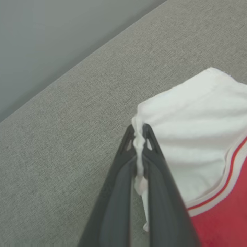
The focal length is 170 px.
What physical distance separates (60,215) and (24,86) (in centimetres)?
41.6

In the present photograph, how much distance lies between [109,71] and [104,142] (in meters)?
0.09

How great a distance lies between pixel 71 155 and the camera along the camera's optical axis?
0.585 feet

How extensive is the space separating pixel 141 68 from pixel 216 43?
3.95 inches

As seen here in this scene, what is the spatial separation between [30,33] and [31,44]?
25 mm

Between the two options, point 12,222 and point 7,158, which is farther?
point 7,158

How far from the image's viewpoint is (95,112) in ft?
0.63

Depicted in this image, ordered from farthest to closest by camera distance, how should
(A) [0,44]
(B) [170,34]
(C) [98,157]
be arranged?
(A) [0,44], (B) [170,34], (C) [98,157]

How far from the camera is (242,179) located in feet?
0.48

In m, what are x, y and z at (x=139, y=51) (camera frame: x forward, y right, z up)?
(0.217, 0.022, 0.095)

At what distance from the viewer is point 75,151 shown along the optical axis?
7.05 inches

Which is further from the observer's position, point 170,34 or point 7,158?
point 170,34

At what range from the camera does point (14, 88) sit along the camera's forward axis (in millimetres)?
457

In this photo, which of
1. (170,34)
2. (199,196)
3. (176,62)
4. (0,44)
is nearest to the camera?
(199,196)

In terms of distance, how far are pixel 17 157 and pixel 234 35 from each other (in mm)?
301

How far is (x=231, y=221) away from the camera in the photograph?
0.14 meters

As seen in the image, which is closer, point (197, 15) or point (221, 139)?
point (221, 139)

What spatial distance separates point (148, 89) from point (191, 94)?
0.05 metres

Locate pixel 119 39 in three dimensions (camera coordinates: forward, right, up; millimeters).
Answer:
(235, -5, 121)

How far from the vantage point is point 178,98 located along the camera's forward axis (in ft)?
0.53

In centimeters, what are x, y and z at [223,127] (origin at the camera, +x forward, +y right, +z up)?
(15.6, 9.7, -0.4)

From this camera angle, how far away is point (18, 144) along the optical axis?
0.20 meters

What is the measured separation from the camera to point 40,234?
158 mm
